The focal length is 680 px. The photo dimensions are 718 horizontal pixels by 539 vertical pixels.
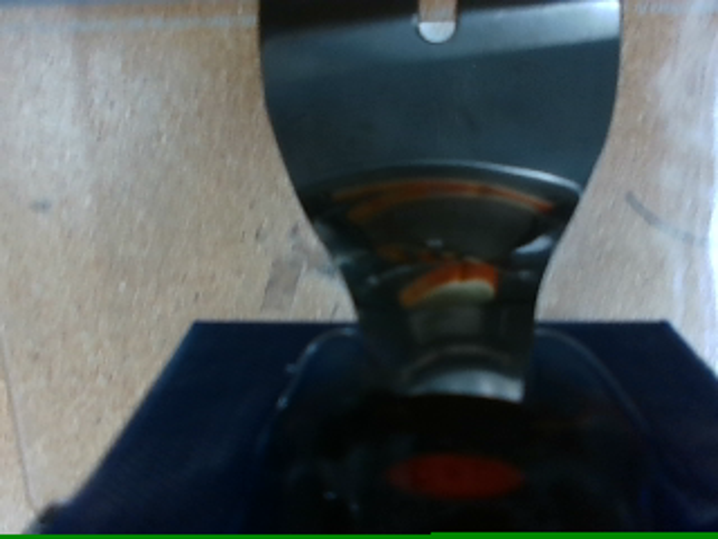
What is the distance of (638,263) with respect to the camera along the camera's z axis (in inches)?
10.80

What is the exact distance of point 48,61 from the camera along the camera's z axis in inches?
9.10

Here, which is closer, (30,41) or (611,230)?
(30,41)

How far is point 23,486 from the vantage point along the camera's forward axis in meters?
0.274

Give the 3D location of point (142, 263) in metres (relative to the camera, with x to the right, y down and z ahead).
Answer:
(-0.084, -0.002, 0.254)

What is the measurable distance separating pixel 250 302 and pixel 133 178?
2.41 inches

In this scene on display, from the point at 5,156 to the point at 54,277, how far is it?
0.045 metres

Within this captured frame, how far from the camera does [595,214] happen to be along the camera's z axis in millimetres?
267

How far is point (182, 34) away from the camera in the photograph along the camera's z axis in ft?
0.765

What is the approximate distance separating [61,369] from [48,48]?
0.382ft

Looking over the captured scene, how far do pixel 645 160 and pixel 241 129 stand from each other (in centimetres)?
15.2

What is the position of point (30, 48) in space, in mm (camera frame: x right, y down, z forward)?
(-113, -73, 229)

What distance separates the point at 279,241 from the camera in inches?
10.11

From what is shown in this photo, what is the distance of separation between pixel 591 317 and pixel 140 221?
7.05 inches

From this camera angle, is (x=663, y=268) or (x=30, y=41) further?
(x=663, y=268)

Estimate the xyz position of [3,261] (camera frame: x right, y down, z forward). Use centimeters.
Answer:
(-13.2, -0.2, 24.8)

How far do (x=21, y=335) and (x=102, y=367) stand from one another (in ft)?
0.101

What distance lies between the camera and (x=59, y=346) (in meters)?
0.260

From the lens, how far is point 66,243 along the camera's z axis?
0.249 meters

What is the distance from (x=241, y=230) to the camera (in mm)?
254
